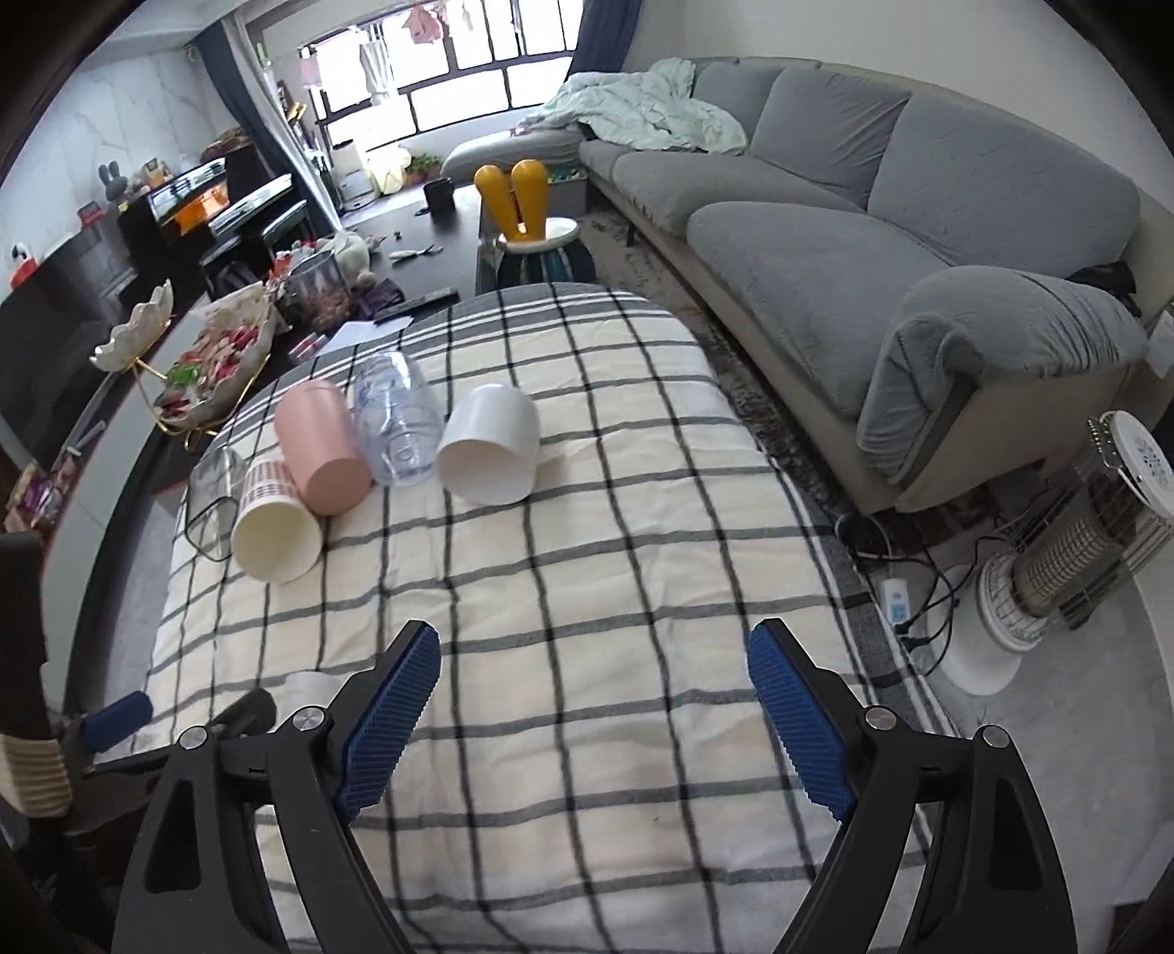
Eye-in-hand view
> Which way, left or right, is the wrong direction to pan the camera to centre the pink cup located at column 312, row 422?
right
> Is the pink cup located at column 312, row 422 closer to the left or right edge of the photo?
left
